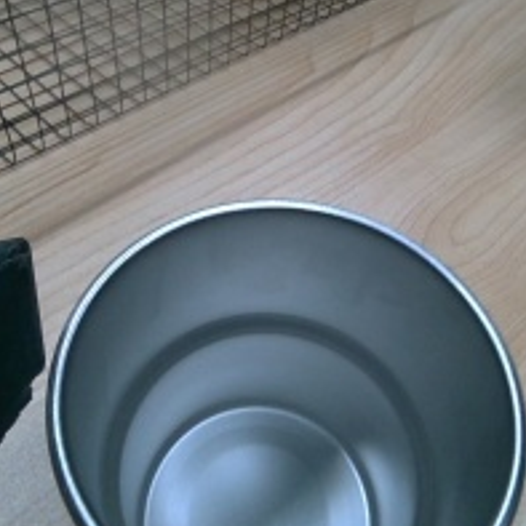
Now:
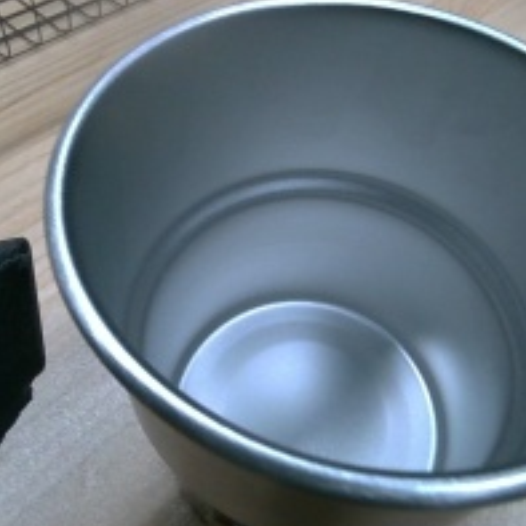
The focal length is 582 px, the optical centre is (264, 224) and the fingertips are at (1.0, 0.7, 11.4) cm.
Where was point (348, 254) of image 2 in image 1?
[298, 374]
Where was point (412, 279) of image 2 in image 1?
[350, 398]
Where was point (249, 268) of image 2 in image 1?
[215, 382]
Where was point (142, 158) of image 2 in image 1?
[123, 325]
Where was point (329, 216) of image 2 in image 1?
[281, 345]
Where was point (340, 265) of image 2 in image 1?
[292, 381]
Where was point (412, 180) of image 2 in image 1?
[345, 327]
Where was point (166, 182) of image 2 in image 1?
[143, 335]
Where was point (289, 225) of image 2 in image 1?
[249, 351]
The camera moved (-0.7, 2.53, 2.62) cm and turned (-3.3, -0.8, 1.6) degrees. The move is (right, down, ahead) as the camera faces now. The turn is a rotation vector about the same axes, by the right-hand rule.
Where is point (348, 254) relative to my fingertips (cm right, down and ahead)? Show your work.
In image 1: (298, 374)
Lens distortion: small
Corrected for the turn = (298, 374) rotated by (3.3, 0.8, -1.6) degrees = (309, 338)
Disparity in y = 338 - 254 = 84 px
Pixels from centre = 338 - 224 = 114 px
Depth = (focal length × move down - pixels from centre × move ahead) / disparity = (582 × 2.53 - 114 × 2.62) / 84 = (1472.46 - 298.68) / 84 = 1173.78 / 84 = 14.0 cm
Right of the camera = (x - centre x) × depth / focal length = (348 - 264) × 14.0 / 582 = 2.0 cm
Down from the camera = (y - centre y) × depth / focal length = (254 - 224) × 14.0 / 582 = 0.7 cm
From the fingertips = (right, down, depth) - fingertips = (2.0, 0.7, 14.0) - (1.0, 0.7, 11.4) = (1.0, 0.0, 2.6) cm
Between the fingers? no
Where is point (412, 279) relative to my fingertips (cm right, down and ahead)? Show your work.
In image 1: (350, 398)
Lens distortion: small
Corrected for the turn = (350, 398) rotated by (3.3, 0.8, -1.6) degrees = (361, 360)
Disparity in y = 360 - 279 = 81 px
Pixels from centre = 360 - 224 = 136 px
Depth = (focal length × move down - pixels from centre × move ahead) / disparity = (582 × 2.53 - 136 × 2.62) / 81 = (1472.46 - 356.32) / 81 = 1116.14 / 81 = 13.8 cm
Right of the camera = (x - centre x) × depth / focal length = (412 - 264) × 13.8 / 582 = 3.5 cm
Down from the camera = (y - centre y) × depth / focal length = (279 - 224) × 13.8 / 582 = 1.3 cm
From the fingertips = (right, down, depth) - fingertips = (3.5, 1.3, 13.8) - (1.0, 0.7, 11.4) = (2.5, 0.6, 2.4) cm
Between the fingers? no
